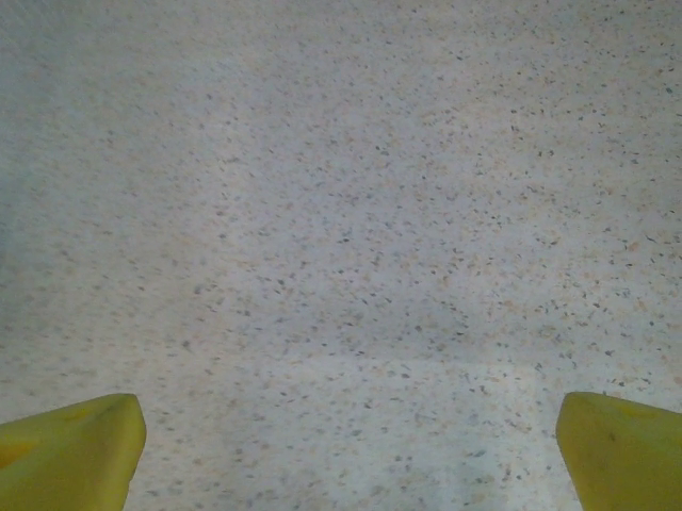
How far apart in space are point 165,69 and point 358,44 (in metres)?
0.161

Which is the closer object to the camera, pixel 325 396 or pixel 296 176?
pixel 325 396

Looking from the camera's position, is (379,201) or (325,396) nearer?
(325,396)

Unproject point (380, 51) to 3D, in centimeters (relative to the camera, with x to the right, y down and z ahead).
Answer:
(3.0, -16.2, 32.2)

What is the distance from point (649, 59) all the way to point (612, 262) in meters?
0.173

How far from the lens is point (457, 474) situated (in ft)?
0.569

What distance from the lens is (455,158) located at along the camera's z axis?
0.260m

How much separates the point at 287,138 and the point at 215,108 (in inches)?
2.74

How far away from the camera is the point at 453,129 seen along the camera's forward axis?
27.3 centimetres

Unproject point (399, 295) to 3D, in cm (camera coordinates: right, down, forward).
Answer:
(2.9, 1.9, 21.8)

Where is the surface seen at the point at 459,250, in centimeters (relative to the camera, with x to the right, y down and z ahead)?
(6.4, -0.5, 22.7)

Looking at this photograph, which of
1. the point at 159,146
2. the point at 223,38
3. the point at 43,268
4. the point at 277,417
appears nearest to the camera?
the point at 277,417

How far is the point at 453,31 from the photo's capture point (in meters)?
0.325

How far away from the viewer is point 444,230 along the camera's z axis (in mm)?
234

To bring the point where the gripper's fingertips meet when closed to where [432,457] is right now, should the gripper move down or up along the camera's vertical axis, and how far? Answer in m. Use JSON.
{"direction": "down", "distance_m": 0.050}

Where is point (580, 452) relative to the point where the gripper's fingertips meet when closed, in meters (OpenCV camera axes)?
(0.048, 0.006, -0.007)

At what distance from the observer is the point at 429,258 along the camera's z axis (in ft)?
0.743

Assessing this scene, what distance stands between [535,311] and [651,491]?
0.478ft

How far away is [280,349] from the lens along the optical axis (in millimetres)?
210

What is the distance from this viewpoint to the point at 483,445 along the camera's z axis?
0.584ft

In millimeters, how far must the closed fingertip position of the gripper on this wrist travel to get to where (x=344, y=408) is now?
105

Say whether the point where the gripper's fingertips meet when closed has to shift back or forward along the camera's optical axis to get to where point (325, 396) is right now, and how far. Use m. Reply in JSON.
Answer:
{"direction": "forward", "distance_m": 0.103}

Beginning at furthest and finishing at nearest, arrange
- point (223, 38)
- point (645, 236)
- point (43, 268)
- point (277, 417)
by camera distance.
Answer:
point (223, 38)
point (43, 268)
point (645, 236)
point (277, 417)

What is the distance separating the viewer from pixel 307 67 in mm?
323

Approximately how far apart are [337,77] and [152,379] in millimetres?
242

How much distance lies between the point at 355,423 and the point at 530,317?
0.323 feet

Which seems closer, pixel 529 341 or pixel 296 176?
pixel 529 341
